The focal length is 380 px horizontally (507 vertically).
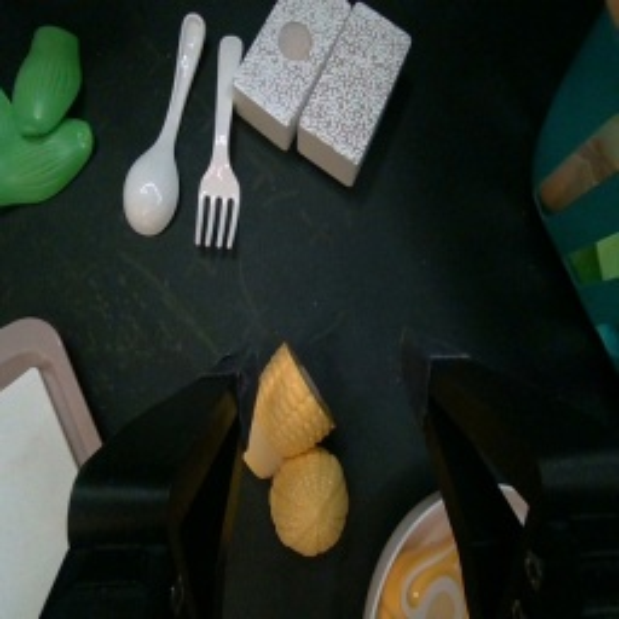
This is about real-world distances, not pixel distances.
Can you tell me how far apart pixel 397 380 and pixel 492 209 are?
0.095 m

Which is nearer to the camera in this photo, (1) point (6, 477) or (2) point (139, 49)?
(1) point (6, 477)

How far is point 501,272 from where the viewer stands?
0.213 meters

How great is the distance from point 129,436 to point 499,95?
24.5 cm

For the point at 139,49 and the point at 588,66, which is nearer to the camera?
the point at 588,66

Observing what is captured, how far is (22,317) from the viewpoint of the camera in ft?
0.626

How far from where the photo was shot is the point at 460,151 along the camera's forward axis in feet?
0.728

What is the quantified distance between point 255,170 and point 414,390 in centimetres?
13.0

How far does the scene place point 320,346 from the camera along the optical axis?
20.0 centimetres

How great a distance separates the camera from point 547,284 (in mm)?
214

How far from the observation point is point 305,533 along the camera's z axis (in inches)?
6.29

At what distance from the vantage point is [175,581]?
0.240ft

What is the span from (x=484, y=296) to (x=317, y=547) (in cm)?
13.4

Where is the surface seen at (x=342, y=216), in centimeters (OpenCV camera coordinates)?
(1.8, -4.2, 21.1)

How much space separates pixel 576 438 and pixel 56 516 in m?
0.204

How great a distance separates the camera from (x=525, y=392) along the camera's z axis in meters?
0.093

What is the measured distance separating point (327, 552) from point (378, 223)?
0.132 meters

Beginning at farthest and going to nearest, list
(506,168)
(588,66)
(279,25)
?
(506,168) > (279,25) > (588,66)

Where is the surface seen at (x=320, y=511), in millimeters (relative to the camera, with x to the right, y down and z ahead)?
(4, 61, 160)

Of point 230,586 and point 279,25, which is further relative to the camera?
point 279,25

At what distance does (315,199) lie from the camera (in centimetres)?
21.1

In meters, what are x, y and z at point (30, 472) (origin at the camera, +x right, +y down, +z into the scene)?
(-0.131, 0.054, 0.176)

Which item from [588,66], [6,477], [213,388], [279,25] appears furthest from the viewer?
[279,25]
